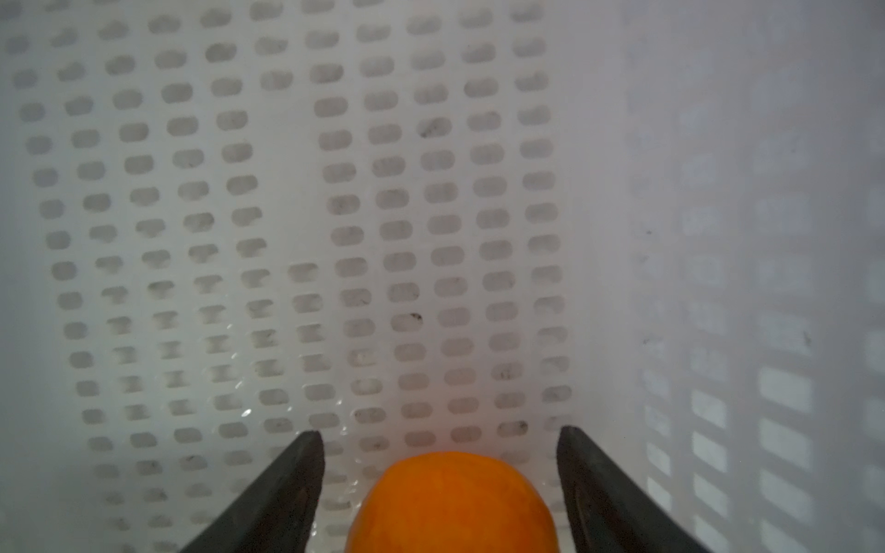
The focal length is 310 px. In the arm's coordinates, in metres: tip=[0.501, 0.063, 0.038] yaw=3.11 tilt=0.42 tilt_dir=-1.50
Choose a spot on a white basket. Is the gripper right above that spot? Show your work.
White basket: at (413, 227)
Where the gripper would land: (433, 444)
Offset right in the image ≈ -0.007 m
Offset up in the image ≈ 0.062 m
Image right, in the arm's axes = (cos(yaw), sin(yaw)) = (cos(3.11), sin(3.11)) = (-1.000, 0.032)
Image up, in the arm's axes = (-sin(yaw), cos(yaw)) = (-0.032, -1.000)
Move = offset right × image right + offset up × image up = -0.007 × (-1.000, 0.032) + 0.062 × (-0.032, -1.000) = (0.005, -0.062) m
New position = tip + move = (0.501, 0.063) + (0.005, -0.062) = (0.506, 0.001) m
Length of the move = √(0.005² + (-0.062)²) = 0.062 m
Lined up (within 0.02 m)? 0.062 ≥ 0.02, so no
